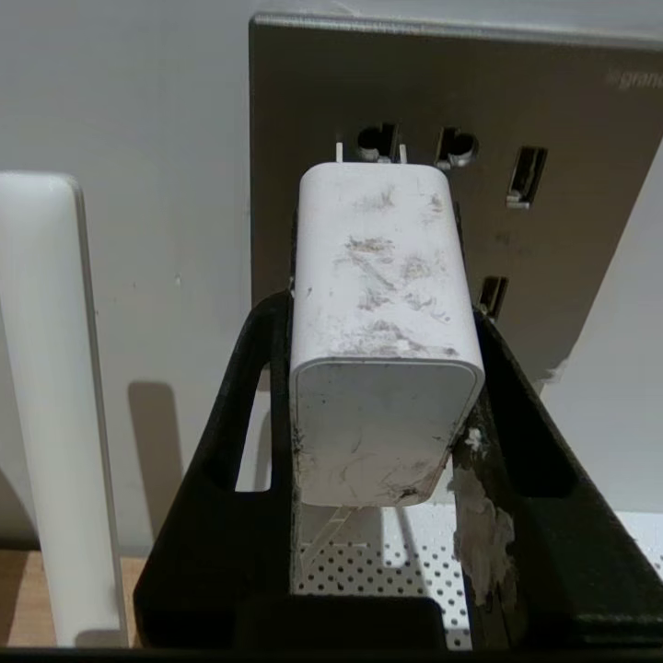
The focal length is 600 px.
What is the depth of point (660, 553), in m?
0.203
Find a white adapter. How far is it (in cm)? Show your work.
Pixel: (385, 355)
Edges: (292, 332), (476, 337)
Span in pixels = √((476 - 292)² + (337 - 332)²) = 184 px
True span ≈ 2.9 cm
Distance from the camera = focal length × true span / span in pixels = 600 × 2.9 / 184 = 9.5 cm
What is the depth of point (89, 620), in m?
0.118
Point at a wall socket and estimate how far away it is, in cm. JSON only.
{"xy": [557, 99], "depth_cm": 11.7}
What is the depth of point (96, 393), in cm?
10.3
